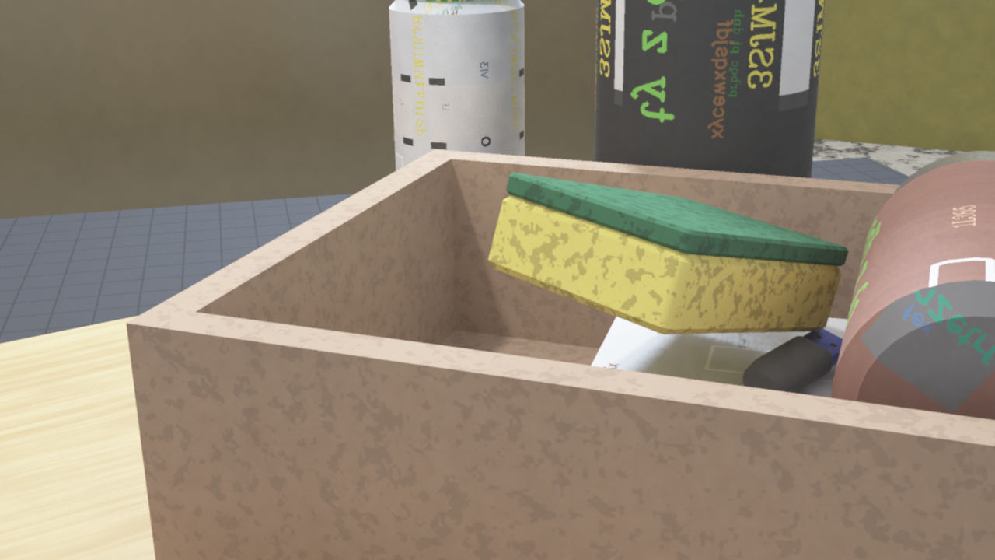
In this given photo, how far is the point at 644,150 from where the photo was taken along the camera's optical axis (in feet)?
1.510

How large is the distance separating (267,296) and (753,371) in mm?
142

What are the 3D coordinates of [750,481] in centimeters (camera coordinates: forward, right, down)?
(26.2, 5.5, 4.4)

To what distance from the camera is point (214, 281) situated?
1.115 ft

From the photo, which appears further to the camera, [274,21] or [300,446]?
[274,21]

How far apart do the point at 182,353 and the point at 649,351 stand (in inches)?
5.81

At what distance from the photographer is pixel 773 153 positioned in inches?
17.93

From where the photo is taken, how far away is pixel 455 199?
47.6 centimetres

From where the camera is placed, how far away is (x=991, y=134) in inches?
137.71

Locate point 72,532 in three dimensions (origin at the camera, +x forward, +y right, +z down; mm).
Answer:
(357, -126, 75)

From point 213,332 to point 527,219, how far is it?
8.7cm

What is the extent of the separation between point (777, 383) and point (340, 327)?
0.470 ft

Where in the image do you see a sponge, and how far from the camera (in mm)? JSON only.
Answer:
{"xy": [665, 259], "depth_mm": 296}

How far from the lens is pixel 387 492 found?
29.8cm

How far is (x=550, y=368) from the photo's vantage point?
28.0 cm

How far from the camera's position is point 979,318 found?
0.859 ft

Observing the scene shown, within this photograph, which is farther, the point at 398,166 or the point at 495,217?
the point at 398,166

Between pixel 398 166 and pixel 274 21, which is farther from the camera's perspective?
pixel 274 21
